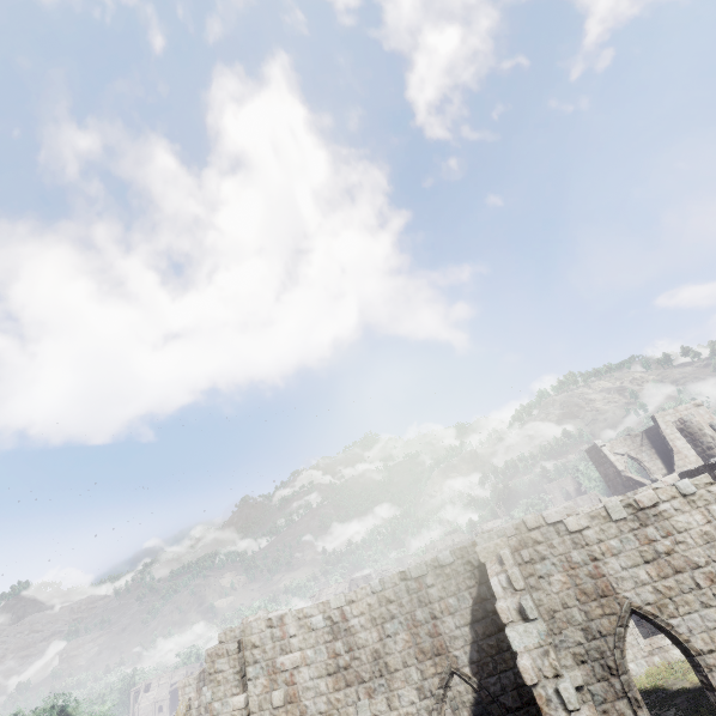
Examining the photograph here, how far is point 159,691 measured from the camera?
66.3 m

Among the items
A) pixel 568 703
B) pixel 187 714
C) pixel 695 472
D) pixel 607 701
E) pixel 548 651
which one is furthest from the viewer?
pixel 187 714

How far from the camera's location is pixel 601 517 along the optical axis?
11.4 m

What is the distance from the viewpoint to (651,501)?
11070 millimetres

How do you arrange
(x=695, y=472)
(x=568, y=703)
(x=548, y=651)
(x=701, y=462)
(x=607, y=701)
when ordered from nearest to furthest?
(x=568, y=703) < (x=548, y=651) < (x=607, y=701) < (x=695, y=472) < (x=701, y=462)

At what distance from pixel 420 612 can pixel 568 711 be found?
608cm

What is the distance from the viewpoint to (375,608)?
12.3 meters

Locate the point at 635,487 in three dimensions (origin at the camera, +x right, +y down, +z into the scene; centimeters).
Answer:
(2002, 947, 2771)

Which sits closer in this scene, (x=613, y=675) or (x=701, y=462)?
(x=613, y=675)

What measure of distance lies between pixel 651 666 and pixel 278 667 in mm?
16120

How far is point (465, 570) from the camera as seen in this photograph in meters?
11.9

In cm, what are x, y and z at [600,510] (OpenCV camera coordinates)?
(724, 459, 1143)

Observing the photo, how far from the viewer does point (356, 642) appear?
39.6 feet

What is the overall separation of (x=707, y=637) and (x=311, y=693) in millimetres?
11063

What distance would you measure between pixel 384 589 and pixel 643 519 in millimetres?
8043

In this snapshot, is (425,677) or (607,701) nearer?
(607,701)

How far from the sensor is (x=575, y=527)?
11.4 metres

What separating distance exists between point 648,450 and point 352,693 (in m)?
31.5

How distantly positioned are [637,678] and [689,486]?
38.7 feet

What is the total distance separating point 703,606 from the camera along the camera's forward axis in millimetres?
9884

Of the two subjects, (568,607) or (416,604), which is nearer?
(568,607)

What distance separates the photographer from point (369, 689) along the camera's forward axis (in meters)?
11.4

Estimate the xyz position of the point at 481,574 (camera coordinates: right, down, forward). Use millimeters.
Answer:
(3825, 6709, 11752)
